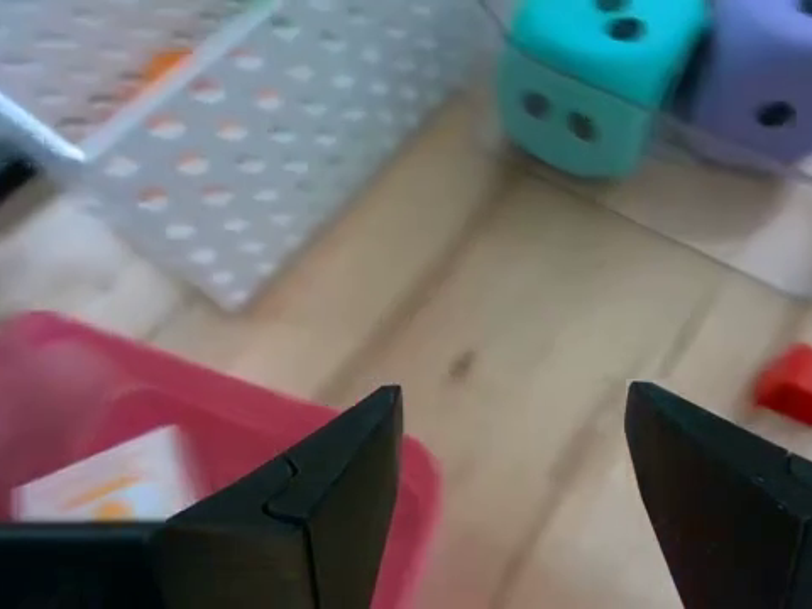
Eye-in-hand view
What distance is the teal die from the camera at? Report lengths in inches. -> In this image, the depth of the teal die is roughly 9.4 in.
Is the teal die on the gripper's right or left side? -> The side of the gripper that the teal die is on is the right.
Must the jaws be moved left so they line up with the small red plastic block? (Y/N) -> N
